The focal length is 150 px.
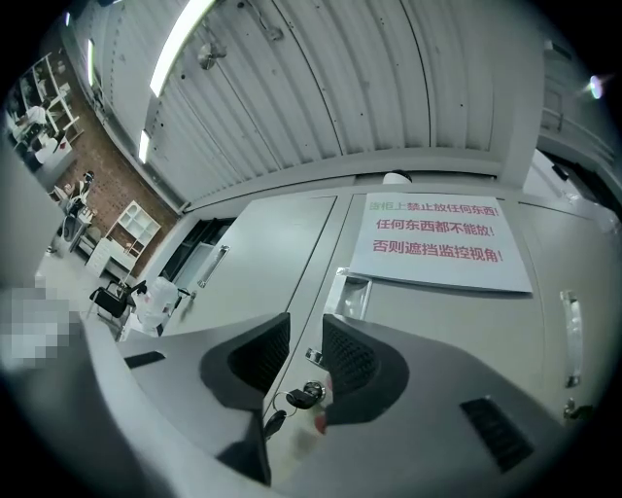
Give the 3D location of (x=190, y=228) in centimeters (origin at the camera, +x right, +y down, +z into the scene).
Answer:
(-292.2, -40.9, 303.3)

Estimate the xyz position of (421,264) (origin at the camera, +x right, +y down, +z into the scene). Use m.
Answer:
(0.117, 0.020, 0.131)

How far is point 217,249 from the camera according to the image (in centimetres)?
32.8

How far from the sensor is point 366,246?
0.173 m

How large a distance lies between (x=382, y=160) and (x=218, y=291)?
1197mm

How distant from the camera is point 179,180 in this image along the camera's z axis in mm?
2517

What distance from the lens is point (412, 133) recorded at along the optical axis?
0.792 meters

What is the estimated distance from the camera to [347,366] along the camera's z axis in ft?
0.251

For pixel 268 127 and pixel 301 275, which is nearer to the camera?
pixel 301 275

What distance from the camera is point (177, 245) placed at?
2753 millimetres

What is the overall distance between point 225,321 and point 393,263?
23.6 centimetres

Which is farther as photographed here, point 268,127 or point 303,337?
point 268,127

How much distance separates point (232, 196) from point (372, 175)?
1881 mm

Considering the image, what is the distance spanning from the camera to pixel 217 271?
269 mm

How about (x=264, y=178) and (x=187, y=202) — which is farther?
(x=187, y=202)

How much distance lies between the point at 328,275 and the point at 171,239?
4005 millimetres

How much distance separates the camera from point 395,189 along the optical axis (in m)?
0.217

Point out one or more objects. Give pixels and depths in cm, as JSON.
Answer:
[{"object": "recessed handle", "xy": [353, 296], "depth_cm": 14.5}, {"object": "red-lettered notice", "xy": [436, 242], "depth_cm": 13.6}]
